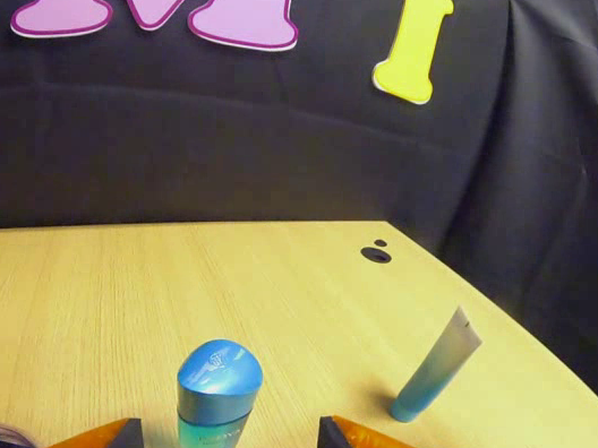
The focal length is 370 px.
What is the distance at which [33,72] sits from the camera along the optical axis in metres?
0.324

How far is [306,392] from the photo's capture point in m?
0.307

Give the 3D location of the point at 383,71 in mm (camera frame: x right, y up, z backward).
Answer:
(149, 291, -558)

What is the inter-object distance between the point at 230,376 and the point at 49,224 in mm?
479

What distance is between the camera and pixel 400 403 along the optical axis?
11.45 inches

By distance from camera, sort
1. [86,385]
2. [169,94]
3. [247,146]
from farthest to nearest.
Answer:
[247,146]
[169,94]
[86,385]

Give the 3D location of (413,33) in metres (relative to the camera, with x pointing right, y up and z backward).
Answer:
(0.216, 0.386, -0.543)

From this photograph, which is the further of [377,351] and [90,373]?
[377,351]

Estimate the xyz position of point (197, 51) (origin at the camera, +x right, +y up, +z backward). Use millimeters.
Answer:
(-119, 258, -414)

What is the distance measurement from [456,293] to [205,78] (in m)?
0.522

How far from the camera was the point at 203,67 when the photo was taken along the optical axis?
0.431 m

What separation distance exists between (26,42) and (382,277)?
0.618m

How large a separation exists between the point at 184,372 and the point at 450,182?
0.773 metres

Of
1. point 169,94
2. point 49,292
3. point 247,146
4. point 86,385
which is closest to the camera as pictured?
point 86,385

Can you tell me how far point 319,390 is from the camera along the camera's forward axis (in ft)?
1.025

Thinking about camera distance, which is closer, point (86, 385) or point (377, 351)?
point (86, 385)

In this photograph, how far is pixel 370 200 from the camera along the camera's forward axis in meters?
0.717

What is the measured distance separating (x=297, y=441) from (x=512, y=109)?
0.872 metres

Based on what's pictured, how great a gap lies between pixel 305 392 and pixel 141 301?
21.6 centimetres

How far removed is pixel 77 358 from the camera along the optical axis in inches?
10.84

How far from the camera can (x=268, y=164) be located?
0.574 metres

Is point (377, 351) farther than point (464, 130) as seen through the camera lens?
No

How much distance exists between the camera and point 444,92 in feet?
2.102
